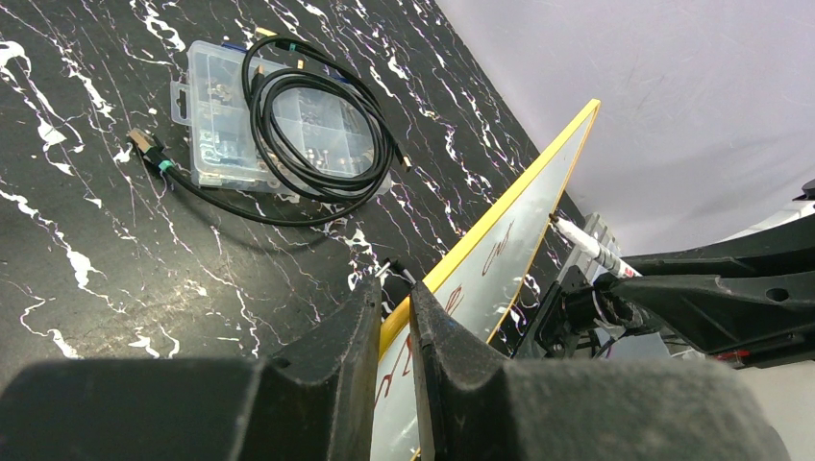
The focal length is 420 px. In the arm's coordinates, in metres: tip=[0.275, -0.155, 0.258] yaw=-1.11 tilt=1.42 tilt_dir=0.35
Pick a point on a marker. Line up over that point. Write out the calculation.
Marker: pixel (573, 232)
Spot straight below the gripper: (206, 377)
Offset right in the picture ~ 0.125 m
Offset up in the picture ~ 0.061 m
Picture right, in the arm's axes = (cos(yaw), sin(yaw)) = (cos(-1.11), sin(-1.11)) = (0.445, -0.896)
Picture up, in the arm's axes = (-sin(yaw), cos(yaw)) = (0.896, 0.445)
Move = offset right * picture right + offset up * picture up = 0.125 * (0.445, -0.896) + 0.061 * (0.896, 0.445) = (0.110, -0.085) m
Goal = tip + move = (0.275, -0.155) + (0.110, -0.085) = (0.385, -0.240) m
Distance to move = sqrt(0.110**2 + (-0.085)**2) = 0.139 m
Lined up before the move (within 0.02 m)? 0.139 >= 0.02, so no
